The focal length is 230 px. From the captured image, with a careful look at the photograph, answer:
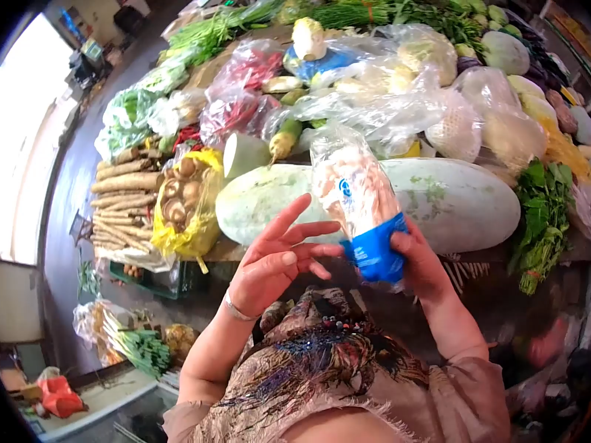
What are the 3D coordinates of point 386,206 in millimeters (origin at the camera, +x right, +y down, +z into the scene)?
(101, -16, 238)

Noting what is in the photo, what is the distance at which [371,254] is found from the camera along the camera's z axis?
0.241 meters

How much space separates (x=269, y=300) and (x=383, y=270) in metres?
0.148

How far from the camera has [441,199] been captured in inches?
13.13

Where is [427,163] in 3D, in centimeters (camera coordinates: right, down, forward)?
(24.3, -10.9, 36.0)

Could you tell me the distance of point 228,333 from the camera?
275mm

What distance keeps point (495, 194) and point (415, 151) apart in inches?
8.26

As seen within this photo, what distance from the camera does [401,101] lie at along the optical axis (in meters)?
0.320

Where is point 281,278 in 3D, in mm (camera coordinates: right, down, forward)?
(-18, 73, 286)

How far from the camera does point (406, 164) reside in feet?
1.227

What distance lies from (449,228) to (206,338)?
438 mm

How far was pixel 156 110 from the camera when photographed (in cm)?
67.8

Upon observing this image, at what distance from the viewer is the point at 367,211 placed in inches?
9.42

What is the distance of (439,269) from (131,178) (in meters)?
0.876

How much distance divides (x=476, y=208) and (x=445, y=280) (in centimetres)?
17.3

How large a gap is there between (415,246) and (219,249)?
1.776 feet

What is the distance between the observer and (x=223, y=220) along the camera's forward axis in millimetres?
503

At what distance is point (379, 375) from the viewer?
188mm
